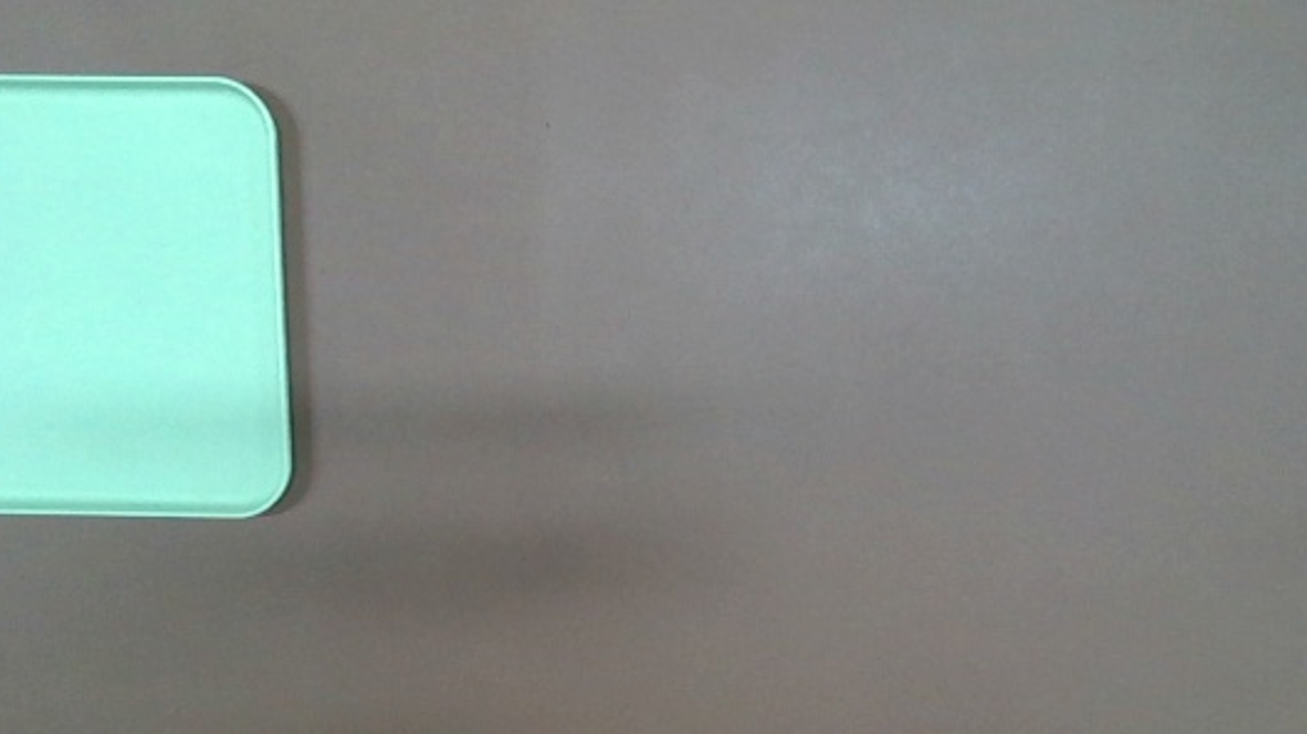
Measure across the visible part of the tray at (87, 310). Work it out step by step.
True span ≈ 26.7 cm
Edges: (88, 77), (88, 512)
Apparent span = 512 - 77 = 435 px
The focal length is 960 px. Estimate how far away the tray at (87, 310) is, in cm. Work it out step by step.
Depth = focal length * true span / apparent span = 960 * 26.7 / 435 = 58.9 cm
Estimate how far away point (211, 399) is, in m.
0.592
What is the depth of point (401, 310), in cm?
58.5
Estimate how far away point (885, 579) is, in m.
0.603
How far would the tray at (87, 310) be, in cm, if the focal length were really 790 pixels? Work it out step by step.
Depth = focal length * true span / apparent span = 790 * 26.7 / 435 = 48.5 cm
